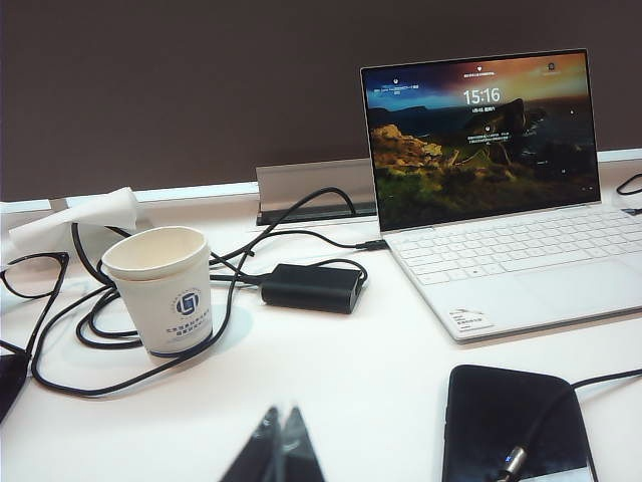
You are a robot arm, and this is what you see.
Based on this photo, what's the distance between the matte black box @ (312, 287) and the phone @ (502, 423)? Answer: 20.0 cm
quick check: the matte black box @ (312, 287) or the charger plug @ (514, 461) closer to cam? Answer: the charger plug
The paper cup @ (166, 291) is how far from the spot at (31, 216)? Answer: 50.8 cm
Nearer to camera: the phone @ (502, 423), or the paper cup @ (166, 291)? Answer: the phone
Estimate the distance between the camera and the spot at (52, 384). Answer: 35.3 cm
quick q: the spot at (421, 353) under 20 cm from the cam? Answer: no
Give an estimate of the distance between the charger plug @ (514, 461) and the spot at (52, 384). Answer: 33.1 cm
